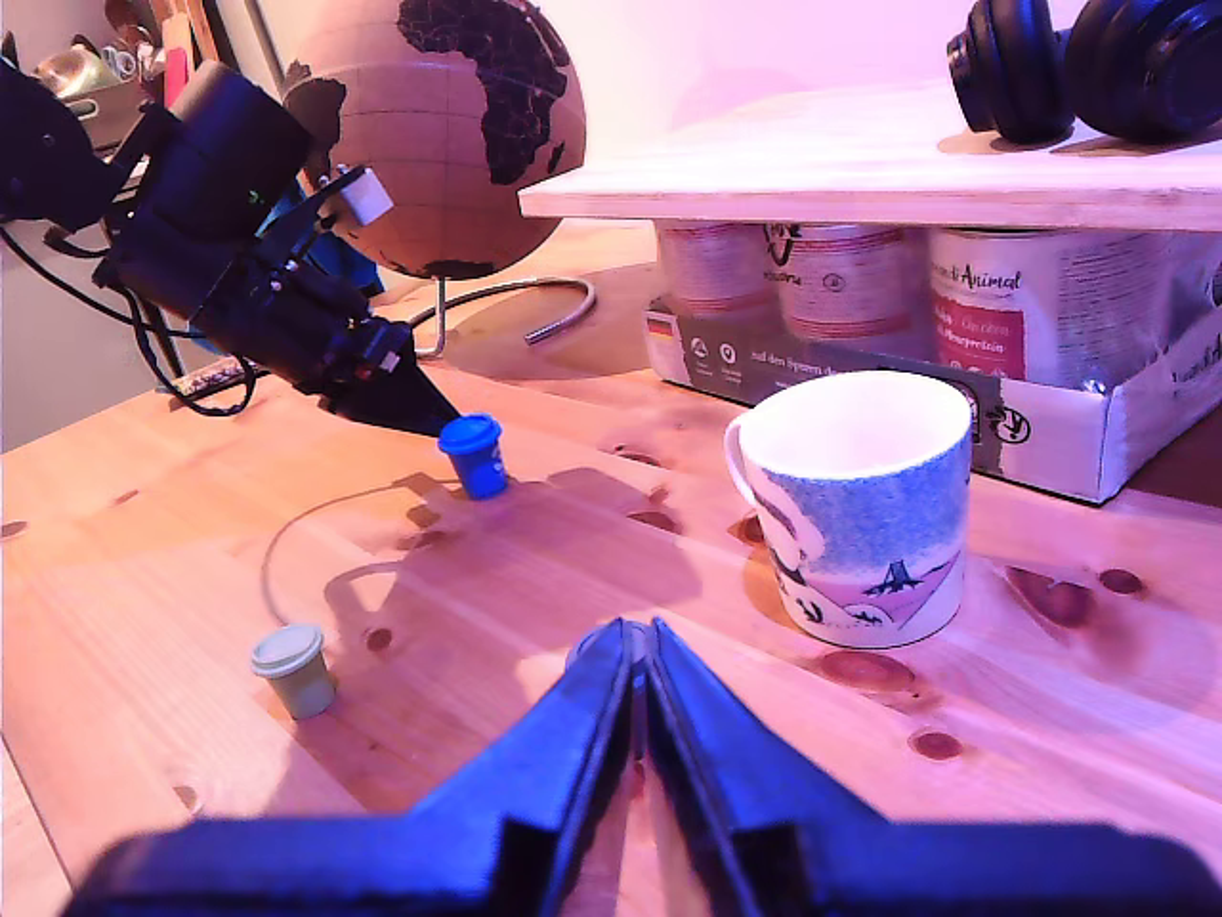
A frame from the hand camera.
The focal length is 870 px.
[request] I'm about to grab the mug near <881, 507>. How wide is it?
[reply] 3.2in
[request] Which is the closer of the two, the can near <1054, 306> or the mug near <881, 507>?
[reply] the mug
[request] What is the real-world size of the mug near <881, 507> at its longest?
[reply] 4.6in
[request] the can near <1054, 306> how wide
[reply] 2.9in
